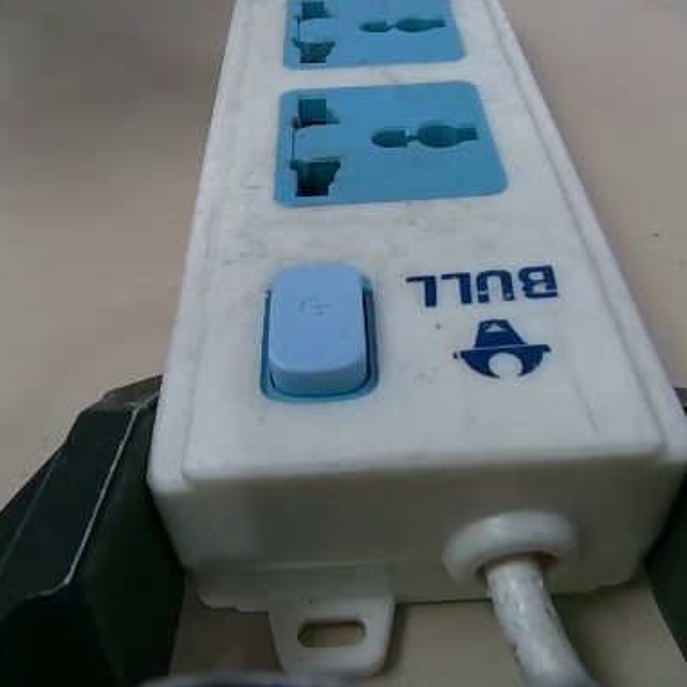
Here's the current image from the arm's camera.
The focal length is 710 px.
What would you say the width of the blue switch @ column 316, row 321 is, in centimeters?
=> 1.0
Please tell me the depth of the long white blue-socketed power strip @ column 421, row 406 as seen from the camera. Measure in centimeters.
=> 7.2
